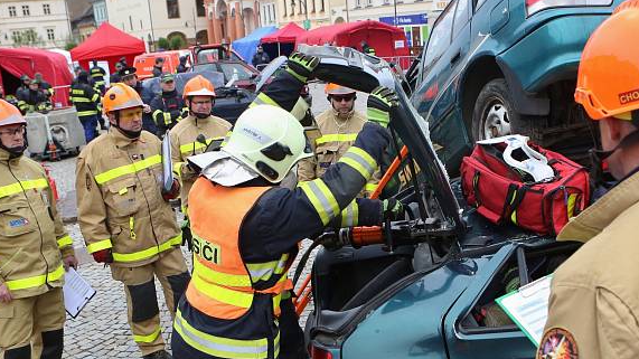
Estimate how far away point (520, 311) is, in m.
2.391
